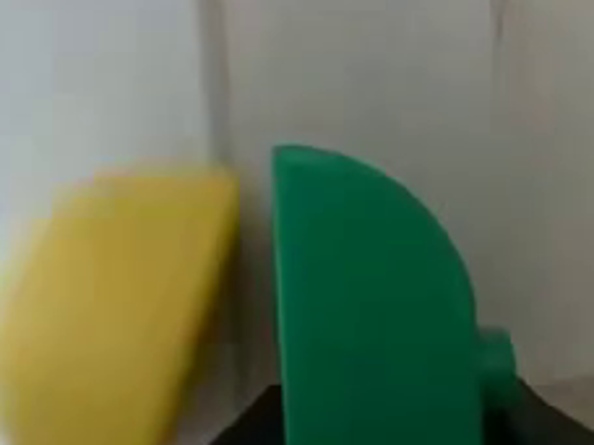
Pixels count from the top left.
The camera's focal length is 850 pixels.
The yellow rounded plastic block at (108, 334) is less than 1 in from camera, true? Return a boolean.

False

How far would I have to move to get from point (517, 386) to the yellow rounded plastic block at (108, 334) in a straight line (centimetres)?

4.6 cm

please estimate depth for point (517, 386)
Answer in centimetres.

9.6 cm

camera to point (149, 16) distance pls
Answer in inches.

4.7 in

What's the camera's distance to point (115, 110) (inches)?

4.6 in

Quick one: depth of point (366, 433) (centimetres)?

8.5 cm

